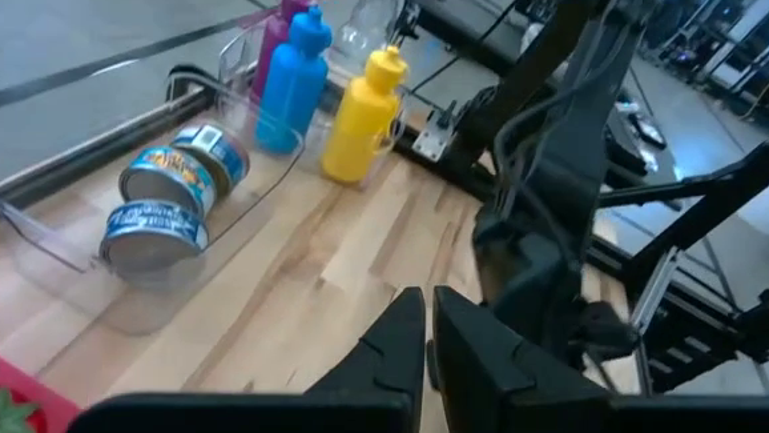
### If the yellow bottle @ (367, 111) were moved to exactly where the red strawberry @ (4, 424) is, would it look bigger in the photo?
yes

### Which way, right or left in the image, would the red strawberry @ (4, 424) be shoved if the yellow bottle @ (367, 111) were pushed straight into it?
left

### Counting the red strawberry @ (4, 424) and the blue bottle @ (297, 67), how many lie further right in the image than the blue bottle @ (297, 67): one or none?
none

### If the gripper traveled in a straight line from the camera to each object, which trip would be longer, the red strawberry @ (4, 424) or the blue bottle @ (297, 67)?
the blue bottle

